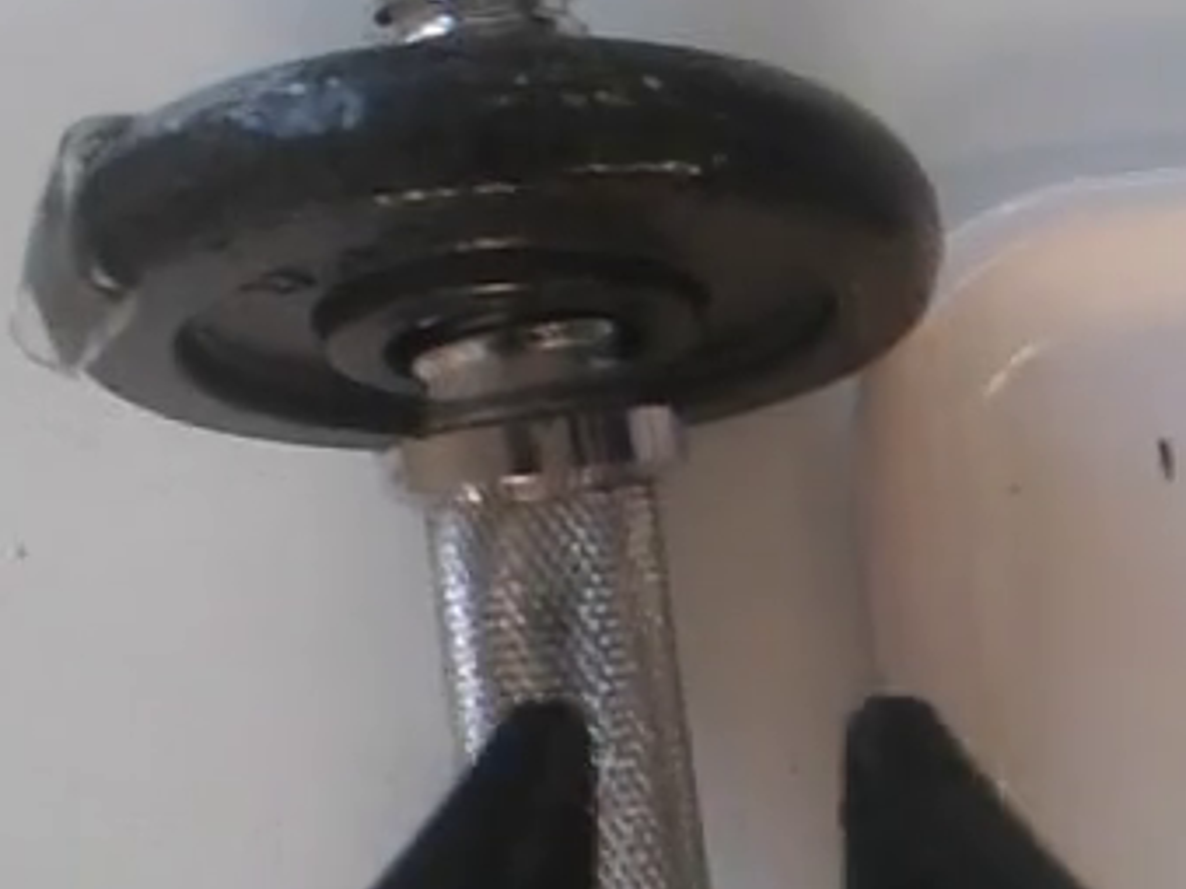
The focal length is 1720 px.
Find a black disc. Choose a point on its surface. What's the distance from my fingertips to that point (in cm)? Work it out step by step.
Where the fingertips would meet: at (714, 825), depth ≈ 12.0 cm
Black disc: at (250, 253), depth ≈ 14.6 cm
Ahead = object depth − fingertip depth = 14.6 − 12.0 = 2.6 cm
Right of the fingertips ≈ -3.9 cm
Down from the fingertips ≈ -4.1 cm
Distance = √(ahead² + right² + down²) = √(2.6² + (-3.9)² + (-4.1)²) = 6.2 cm
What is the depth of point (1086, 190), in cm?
21.8
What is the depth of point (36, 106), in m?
0.238
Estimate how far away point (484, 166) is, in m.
0.137
